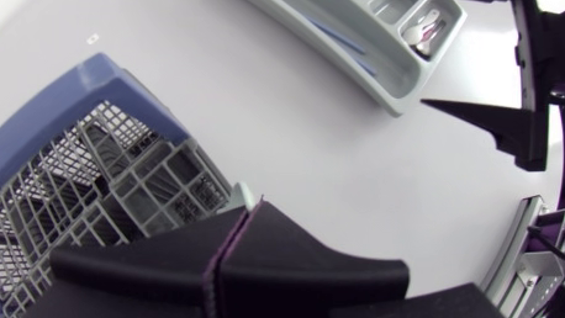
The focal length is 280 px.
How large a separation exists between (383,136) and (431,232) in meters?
0.127

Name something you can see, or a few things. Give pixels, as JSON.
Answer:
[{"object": "basket", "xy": [93, 184]}]

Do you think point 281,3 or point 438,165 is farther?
point 438,165

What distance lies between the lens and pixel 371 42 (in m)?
0.328

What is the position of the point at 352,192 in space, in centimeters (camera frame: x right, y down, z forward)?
(7.4, 3.6, 28.8)

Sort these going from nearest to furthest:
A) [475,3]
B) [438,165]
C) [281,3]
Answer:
1. [281,3]
2. [438,165]
3. [475,3]

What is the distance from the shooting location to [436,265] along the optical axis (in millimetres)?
275

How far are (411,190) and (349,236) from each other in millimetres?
90

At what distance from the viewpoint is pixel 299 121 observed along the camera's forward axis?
0.303m

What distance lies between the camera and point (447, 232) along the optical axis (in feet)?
0.939

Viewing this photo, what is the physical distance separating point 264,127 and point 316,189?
0.279 feet

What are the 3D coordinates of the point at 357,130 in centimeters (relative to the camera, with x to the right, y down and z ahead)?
(8.4, -3.2, 30.7)

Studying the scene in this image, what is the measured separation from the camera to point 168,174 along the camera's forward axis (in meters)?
0.159

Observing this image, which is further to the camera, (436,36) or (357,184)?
(436,36)

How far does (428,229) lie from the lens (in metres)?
0.285

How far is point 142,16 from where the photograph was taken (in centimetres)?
32.3

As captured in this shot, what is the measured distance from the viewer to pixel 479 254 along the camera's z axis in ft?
0.926

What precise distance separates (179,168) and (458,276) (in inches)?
13.10
